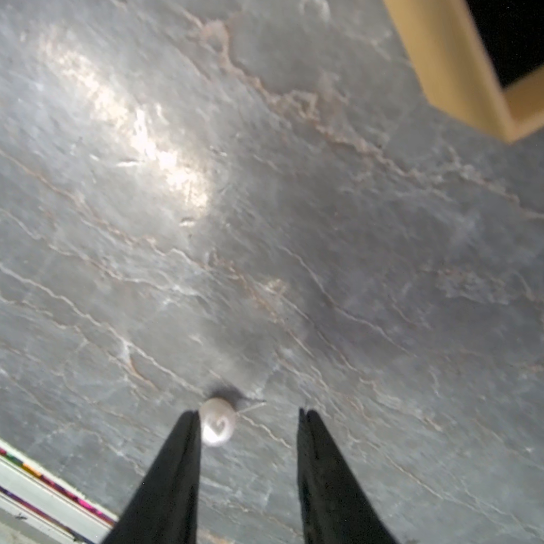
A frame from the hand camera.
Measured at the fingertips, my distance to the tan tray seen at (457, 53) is 9.3 centimetres.
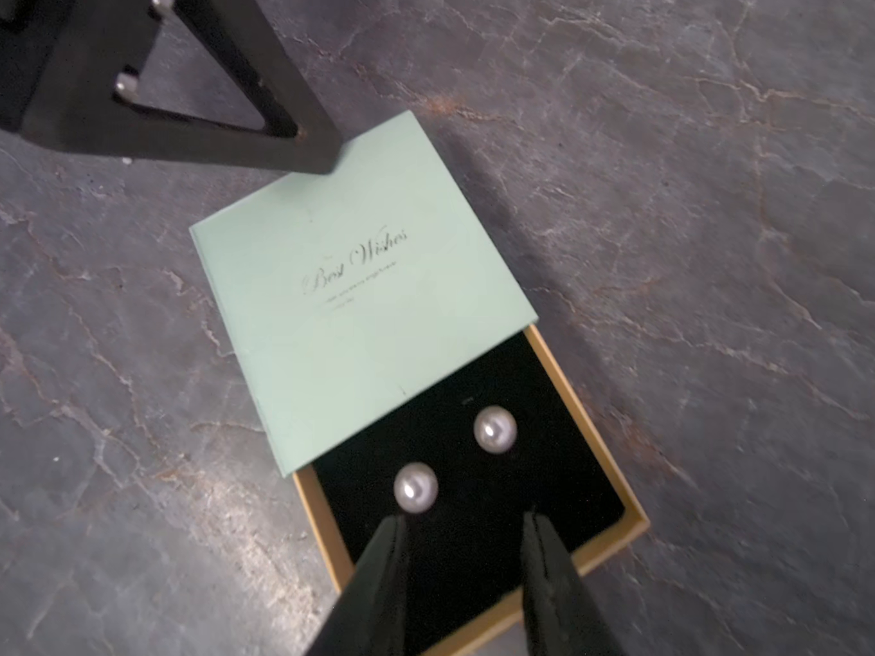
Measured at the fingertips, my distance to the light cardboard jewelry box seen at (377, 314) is 7.0 centimetres.
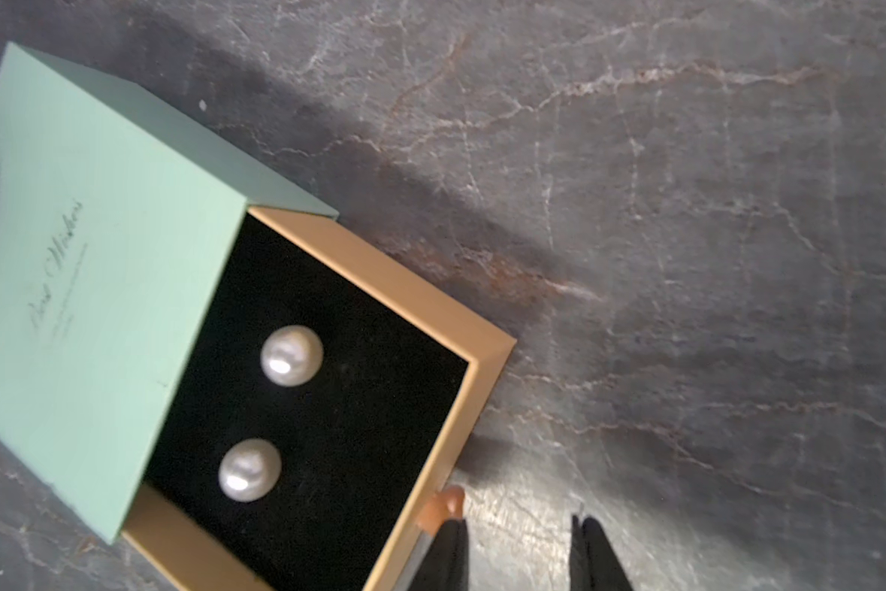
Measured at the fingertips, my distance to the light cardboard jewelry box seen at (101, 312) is 11.4 centimetres.
